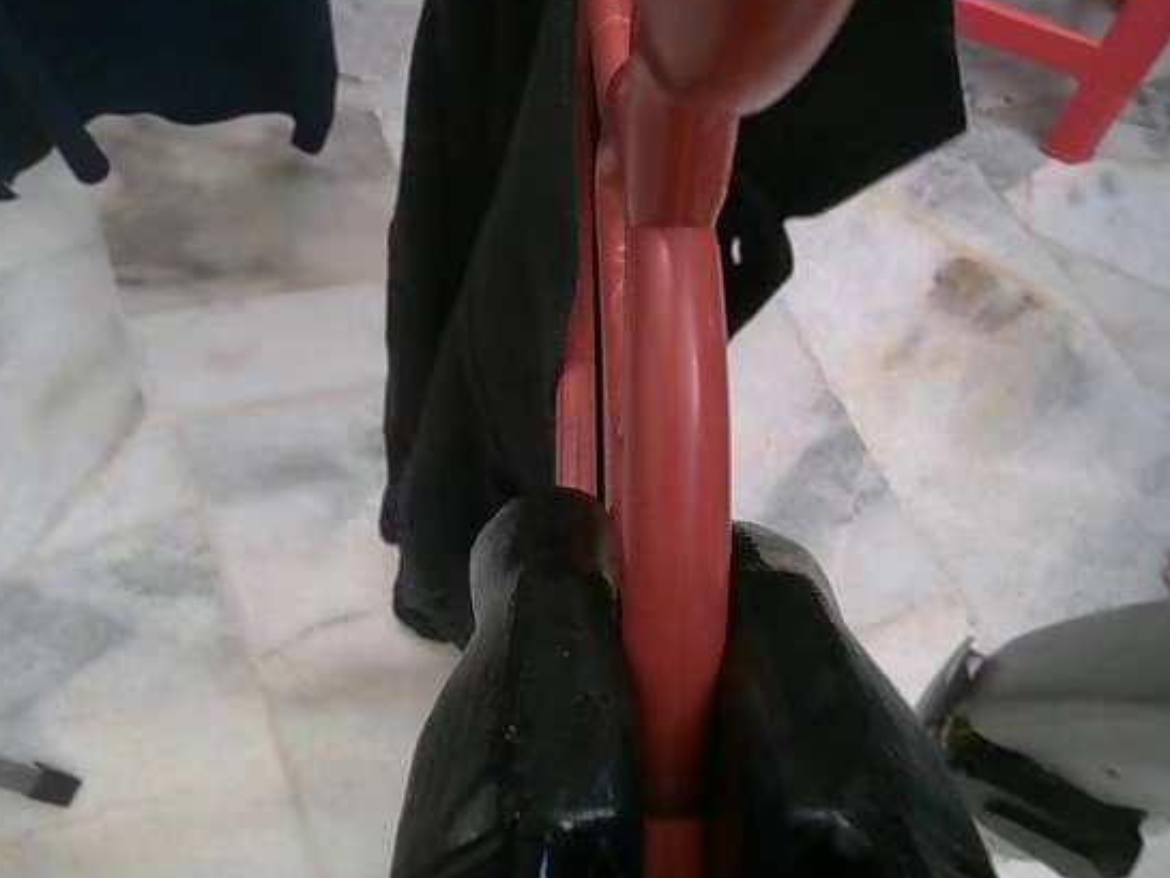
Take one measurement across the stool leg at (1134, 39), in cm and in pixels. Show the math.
Real size ≈ 5.8 cm
Edges: (1113, 26), (1158, 55)
Apparent size = sqrt((1158 - 1113)^2 + (55 - 26)^2) = 54 px
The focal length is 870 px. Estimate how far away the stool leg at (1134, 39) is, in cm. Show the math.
Distance from the camera = focal length * real size / apparent size = 870 * 5.8 / 54 = 93.4 cm
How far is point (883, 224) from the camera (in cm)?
98.9
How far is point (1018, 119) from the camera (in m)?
1.074
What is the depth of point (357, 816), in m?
0.698
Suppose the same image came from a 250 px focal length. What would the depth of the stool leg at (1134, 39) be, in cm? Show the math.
Distance from the camera = focal length * real size / apparent size = 250 * 5.8 / 54 = 26.9 cm
